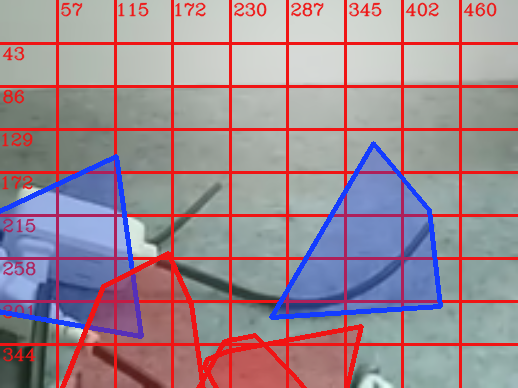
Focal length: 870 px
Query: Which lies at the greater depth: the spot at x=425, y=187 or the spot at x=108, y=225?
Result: The spot at x=425, y=187.
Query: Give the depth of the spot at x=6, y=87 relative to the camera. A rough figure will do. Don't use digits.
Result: Forty-four centimetres.
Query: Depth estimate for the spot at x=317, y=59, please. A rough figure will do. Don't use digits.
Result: Fifty centimetres.
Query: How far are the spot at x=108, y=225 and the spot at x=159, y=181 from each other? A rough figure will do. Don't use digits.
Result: Nine centimetres.
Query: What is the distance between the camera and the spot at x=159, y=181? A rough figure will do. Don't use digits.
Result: Forty centimetres.
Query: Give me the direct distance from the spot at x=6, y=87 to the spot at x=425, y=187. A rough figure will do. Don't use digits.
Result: Twenty-one centimetres.
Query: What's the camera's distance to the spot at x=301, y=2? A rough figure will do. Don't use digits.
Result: Forty-eight centimetres.
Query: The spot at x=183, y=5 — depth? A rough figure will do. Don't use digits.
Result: Forty-five centimetres.
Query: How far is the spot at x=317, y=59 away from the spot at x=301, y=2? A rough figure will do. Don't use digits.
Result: Four centimetres.
